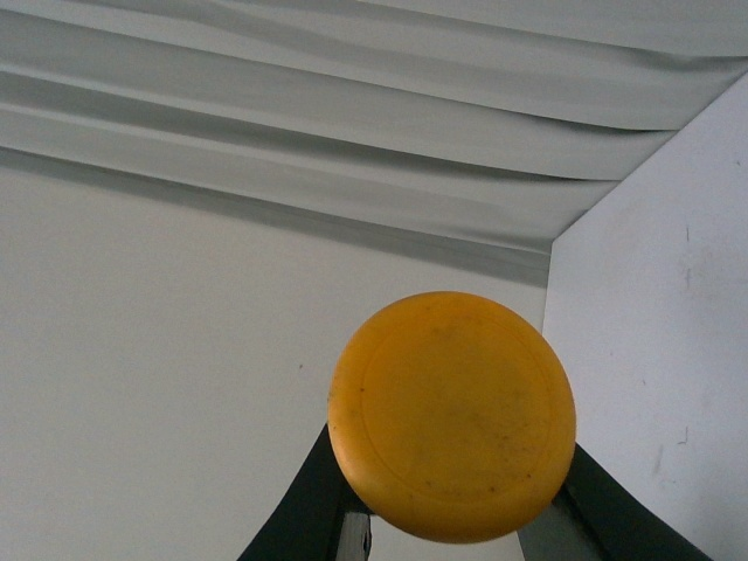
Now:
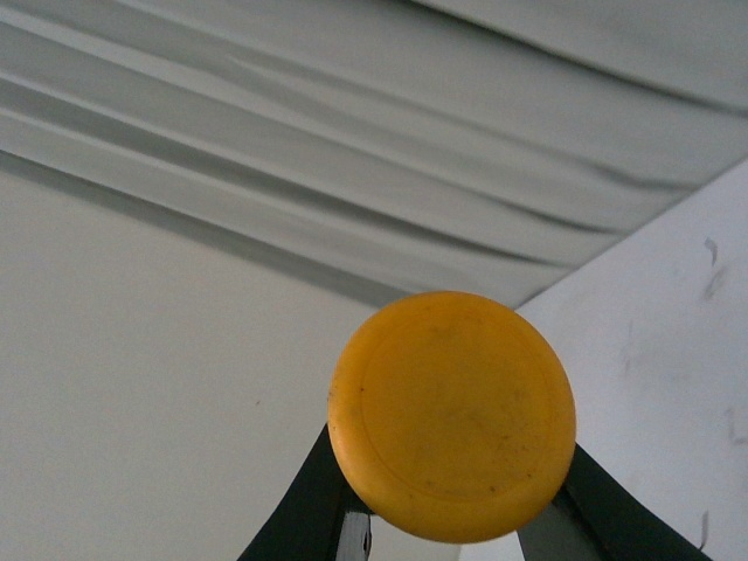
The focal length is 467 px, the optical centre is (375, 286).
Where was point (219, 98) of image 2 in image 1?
[206, 50]
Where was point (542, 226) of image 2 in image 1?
[576, 137]
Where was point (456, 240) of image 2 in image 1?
[482, 169]
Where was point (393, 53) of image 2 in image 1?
out of view
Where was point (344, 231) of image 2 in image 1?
[363, 179]
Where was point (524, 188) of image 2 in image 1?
[550, 96]
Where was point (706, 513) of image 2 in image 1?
out of view
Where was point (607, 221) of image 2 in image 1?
[650, 120]
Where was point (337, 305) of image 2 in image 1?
[368, 258]
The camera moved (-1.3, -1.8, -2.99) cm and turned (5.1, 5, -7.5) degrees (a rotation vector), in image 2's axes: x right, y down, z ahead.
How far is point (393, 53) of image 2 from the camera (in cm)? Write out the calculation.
Same point in image 1: out of view, so can't triangulate
Depth by eye ≈ 40.7 cm
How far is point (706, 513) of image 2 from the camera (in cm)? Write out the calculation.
Same point in image 1: out of view, so can't triangulate
Depth by eye ≈ 36.6 cm
